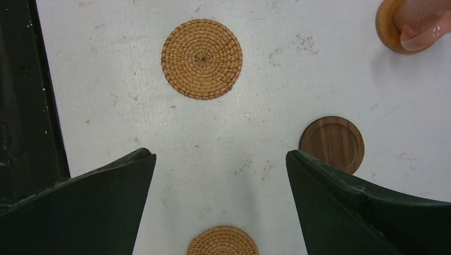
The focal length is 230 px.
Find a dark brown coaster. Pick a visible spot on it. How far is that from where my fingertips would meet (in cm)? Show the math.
Where the fingertips would meet: pixel (219, 155), depth ~ 14.9 cm
Dark brown coaster: pixel (331, 141), depth ~ 31.3 cm
Ahead = object depth - fingertip depth = 31.3 - 14.9 = 16.4 cm
Right of the fingertips ~ 14.9 cm
Down from the fingertips ~ 0.1 cm
Distance = sqrt(ahead**2 + right**2 + down**2) = sqrt(16.4**2 + 14.9**2 + 0.1**2) = 22.2 cm
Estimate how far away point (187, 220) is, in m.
0.314
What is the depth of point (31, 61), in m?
0.305
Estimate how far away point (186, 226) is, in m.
0.314
